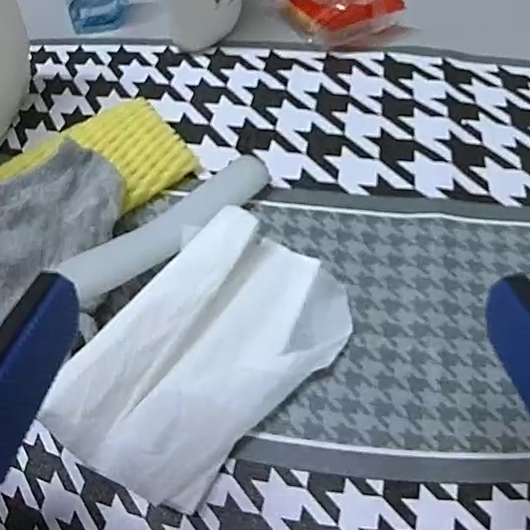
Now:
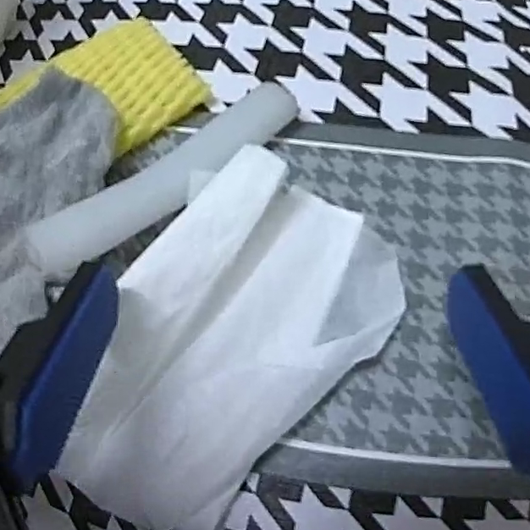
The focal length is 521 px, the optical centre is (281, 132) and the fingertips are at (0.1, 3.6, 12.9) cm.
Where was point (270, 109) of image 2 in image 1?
[247, 177]
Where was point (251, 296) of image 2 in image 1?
[228, 321]
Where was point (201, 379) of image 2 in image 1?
[190, 382]
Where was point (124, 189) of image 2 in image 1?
[128, 239]
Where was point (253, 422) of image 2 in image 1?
[229, 415]
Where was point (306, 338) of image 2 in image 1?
[272, 353]
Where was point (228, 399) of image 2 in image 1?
[210, 397]
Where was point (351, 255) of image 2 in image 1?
[309, 291]
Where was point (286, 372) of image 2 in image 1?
[256, 376]
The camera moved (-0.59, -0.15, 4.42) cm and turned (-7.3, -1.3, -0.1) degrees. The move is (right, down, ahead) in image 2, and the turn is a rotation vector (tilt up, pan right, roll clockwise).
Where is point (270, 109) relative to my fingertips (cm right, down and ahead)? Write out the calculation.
Match in image 1: (247, 177)
Lens distortion: small
Without the rotation = (247, 177) rotated by (7.3, 1.3, 0.1) degrees = (259, 110)
Parallax in x = 259 − 270 = -11 px
Pixels from centre = 259 − 281 = -22 px
Depth = (focal length × move right − pixels from centre × move ahead) ÷ parallax = (521 × (-0.59) − (-22) × 4.42) ÷ (-11) = (-307.39 − (-97.24)) ÷ (-11) = -210.15 ÷ (-11) = 19.1 cm
Right of the camera = (x − centre x) × depth ÷ focal length = (270 − 281) × 19.1 ÷ 521 = -0.4 cm
Down from the camera = (y − centre y) × depth ÷ focal length = (109 − 132) × 19.1 ÷ 521 = -0.8 cm
From the fingertips = (right, down, depth) − fingertips = (-0.4, -0.8, 19.1) − (0.1, 3.6, 12.9) = (-0.5, -4.4, 6.2) cm
Between the fingers? no
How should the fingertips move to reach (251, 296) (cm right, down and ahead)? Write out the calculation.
Match in image 1: (228, 321)
Lens distortion: too large to triangulate
Estimated depth ≈ 13.7 cm
Right of the camera ≈ -0.8 cm
Down from the camera ≈ 4.5 cm
From the fingertips = (right, down, depth) − fingertips = (-0.8, 4.5, 13.7) − (0.1, 3.6, 12.9) = (-0.9, 0.9, 0.8) cm
Between the fingers? maybe
